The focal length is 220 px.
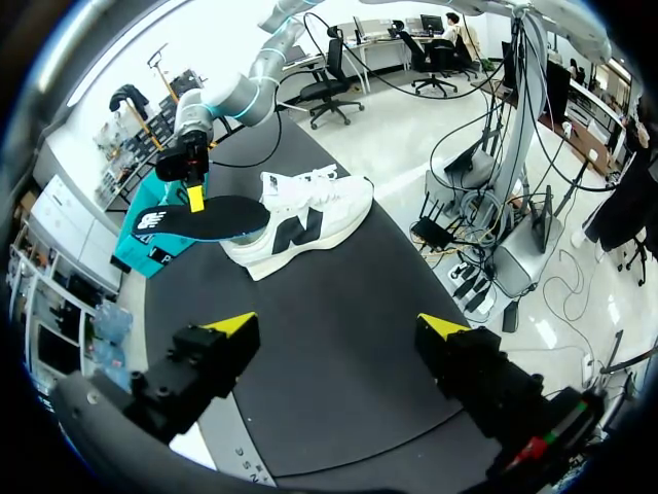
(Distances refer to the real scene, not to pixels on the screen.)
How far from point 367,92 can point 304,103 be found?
0.965 metres

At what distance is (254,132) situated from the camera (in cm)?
80.7

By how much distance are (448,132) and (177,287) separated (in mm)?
2270

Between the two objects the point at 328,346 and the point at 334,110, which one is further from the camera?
the point at 334,110

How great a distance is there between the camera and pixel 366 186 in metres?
0.380

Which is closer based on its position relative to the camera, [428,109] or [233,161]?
[233,161]

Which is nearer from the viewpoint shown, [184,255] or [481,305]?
[184,255]

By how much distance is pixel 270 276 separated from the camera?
0.391 metres

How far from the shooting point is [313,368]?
28.5cm

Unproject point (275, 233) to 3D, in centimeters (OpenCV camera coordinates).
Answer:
(-9.2, -1.4, 33.3)

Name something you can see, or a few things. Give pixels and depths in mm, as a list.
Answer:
- shoe [307, 225]: 354 mm

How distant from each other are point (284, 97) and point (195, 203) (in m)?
3.335

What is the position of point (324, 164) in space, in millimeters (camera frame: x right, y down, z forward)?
(-24, -200, 532)

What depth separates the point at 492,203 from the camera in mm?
810

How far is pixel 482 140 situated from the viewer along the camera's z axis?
2.737ft

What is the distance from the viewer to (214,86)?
313 mm

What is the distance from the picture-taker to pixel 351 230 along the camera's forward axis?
38.3 cm

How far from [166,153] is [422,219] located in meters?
1.119
